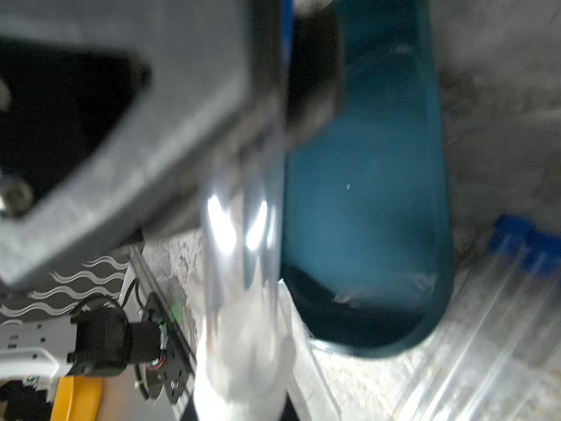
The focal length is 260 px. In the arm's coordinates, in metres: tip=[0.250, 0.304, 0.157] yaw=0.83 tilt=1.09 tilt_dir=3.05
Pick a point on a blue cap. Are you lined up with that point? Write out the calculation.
Blue cap: at (512, 228)
Where the gripper would land if lowered straight down: (354, 352)
Error right in the picture ≈ 0.074 m
Error up in the picture ≈ 0.064 m
Picture right, in the arm's axes = (cos(yaw), sin(yaw)) = (cos(0.83), sin(0.83)) = (0.675, 0.738)
Picture up, in the arm's axes = (-sin(yaw), cos(yaw)) = (-0.738, 0.675)
Move = error right × picture right + error up × picture up = 0.074 × (0.675, 0.738) + 0.064 × (-0.738, 0.675) = (0.003, 0.098) m
Target = tip + move = (0.250, 0.304) + (0.003, 0.098) = (0.253, 0.402) m
Length of the move = √(0.003² + 0.098²) = 0.098 m
Lined up (within 0.02 m)? 0.098 ≥ 0.02, so no
